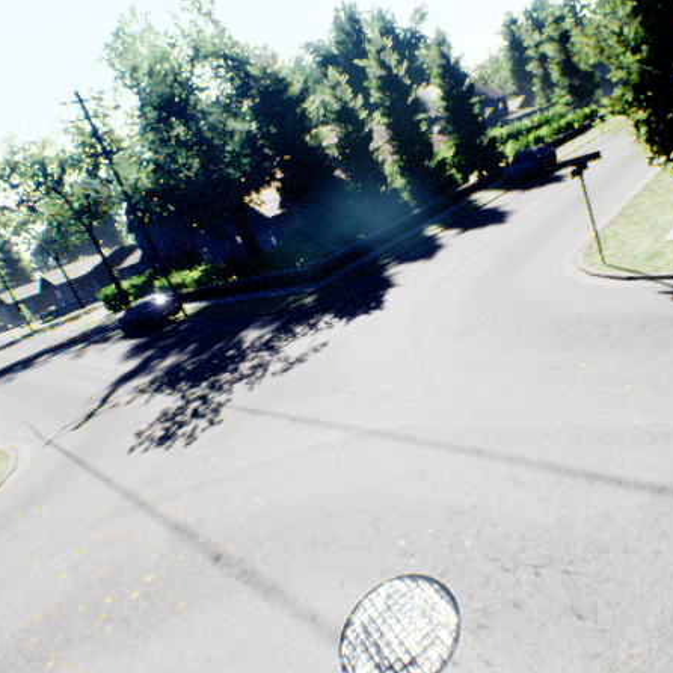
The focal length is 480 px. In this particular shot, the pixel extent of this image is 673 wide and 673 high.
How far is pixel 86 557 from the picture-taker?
808cm

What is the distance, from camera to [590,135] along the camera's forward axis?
121ft

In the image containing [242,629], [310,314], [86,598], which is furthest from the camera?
[310,314]

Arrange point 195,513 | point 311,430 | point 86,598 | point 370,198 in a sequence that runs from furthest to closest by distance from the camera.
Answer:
point 370,198
point 311,430
point 195,513
point 86,598

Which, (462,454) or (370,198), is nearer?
(462,454)

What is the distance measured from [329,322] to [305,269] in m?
7.77

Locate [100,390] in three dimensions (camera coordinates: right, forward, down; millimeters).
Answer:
(-8417, 18594, 1793)

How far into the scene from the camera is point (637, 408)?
5816mm

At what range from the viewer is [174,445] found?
1081 centimetres

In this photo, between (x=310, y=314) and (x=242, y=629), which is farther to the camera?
(x=310, y=314)

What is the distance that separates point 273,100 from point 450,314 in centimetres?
1575

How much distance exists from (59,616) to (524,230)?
51.5 feet

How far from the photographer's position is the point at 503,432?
651cm

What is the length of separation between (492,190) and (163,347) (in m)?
20.2

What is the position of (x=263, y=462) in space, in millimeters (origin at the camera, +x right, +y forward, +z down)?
(-1183, 8518, 2057)

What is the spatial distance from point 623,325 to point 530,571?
16.3ft

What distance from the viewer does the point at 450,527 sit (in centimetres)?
542

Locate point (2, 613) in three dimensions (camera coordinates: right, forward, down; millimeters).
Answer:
(-4608, 7651, 3792)

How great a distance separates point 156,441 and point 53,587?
13.1 ft

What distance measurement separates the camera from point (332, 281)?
807 inches

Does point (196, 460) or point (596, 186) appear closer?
point (196, 460)

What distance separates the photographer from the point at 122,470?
10.7 meters

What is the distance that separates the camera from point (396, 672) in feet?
14.0
